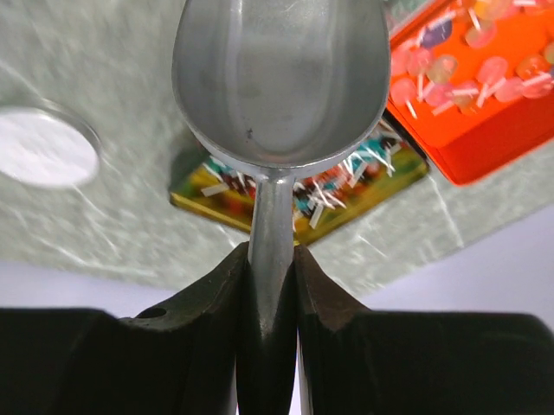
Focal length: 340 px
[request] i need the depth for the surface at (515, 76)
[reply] about 0.291 meters
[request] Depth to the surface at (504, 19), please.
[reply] about 0.248 meters
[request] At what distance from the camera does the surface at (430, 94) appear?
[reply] about 0.292 meters
